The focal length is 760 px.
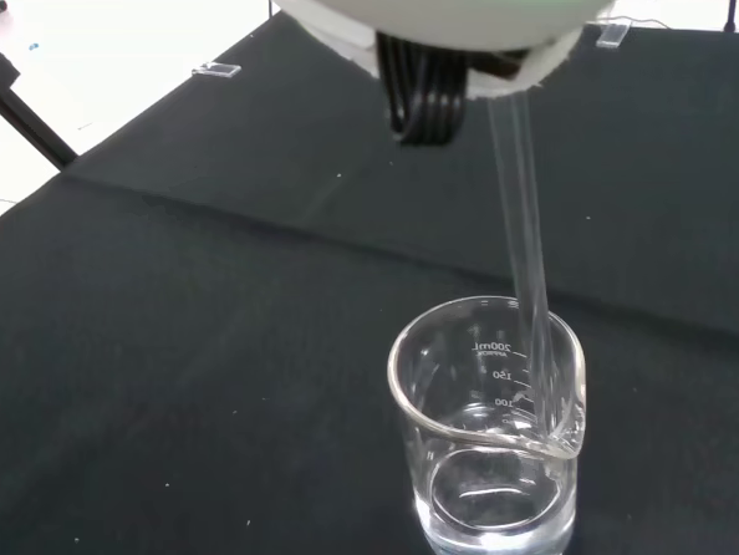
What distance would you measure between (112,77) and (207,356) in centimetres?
247.0

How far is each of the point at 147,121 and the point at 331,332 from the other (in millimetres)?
331

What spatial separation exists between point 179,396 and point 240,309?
7.0 centimetres

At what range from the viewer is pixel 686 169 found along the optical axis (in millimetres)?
496

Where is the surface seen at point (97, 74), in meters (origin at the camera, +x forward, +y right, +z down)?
(2.695, -0.956, -0.717)

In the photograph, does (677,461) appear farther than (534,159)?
No

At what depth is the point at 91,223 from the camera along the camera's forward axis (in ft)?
1.81

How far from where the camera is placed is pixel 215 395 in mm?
406

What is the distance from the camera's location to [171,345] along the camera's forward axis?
17.34 inches

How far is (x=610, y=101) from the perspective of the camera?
0.57 metres

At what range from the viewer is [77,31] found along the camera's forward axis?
3.03m

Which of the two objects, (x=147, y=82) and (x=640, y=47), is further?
(x=147, y=82)

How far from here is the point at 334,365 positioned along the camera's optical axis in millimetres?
410

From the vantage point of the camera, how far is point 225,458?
1.224 feet

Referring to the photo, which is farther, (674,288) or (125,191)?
(125,191)

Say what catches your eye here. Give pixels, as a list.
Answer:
- beaker (487, 437)
- rod (523, 255)

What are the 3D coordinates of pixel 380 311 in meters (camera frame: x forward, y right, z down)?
(0.437, 0.006, 0.020)

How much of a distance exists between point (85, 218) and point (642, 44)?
46.4 cm
